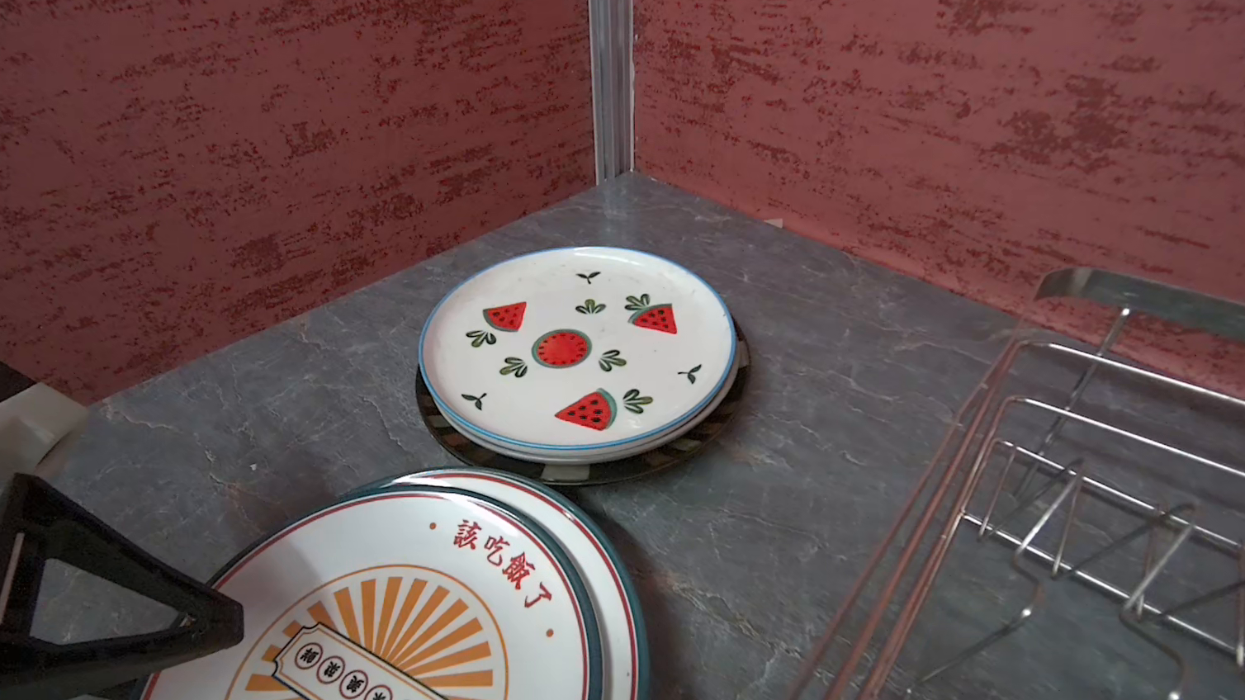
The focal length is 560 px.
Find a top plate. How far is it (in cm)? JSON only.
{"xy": [575, 352], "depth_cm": 37.6}
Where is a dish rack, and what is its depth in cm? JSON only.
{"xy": [1109, 610], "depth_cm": 25.8}
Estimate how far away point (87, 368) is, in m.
0.46
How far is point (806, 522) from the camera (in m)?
0.30
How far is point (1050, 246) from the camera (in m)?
0.41
